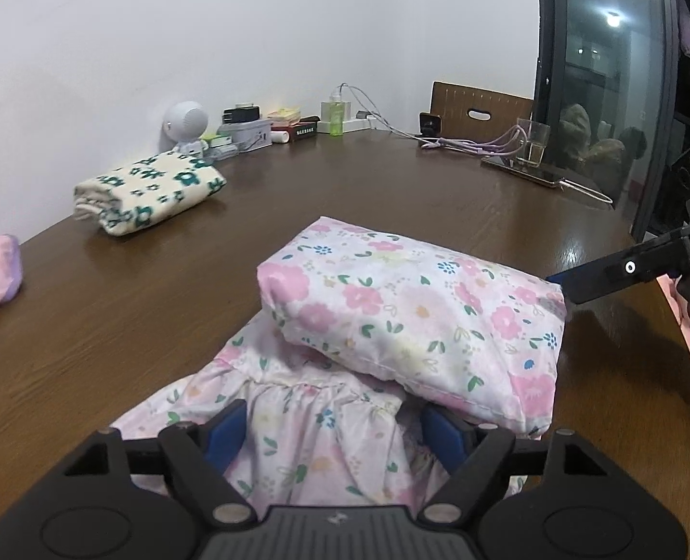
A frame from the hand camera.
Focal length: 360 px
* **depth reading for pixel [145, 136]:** 548 millimeters
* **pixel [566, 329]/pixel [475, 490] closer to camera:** pixel [475, 490]
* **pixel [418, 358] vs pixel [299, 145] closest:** pixel [418, 358]
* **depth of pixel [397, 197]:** 427 millimeters
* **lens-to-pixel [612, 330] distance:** 215 millimeters
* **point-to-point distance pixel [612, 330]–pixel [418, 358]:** 199 millimeters
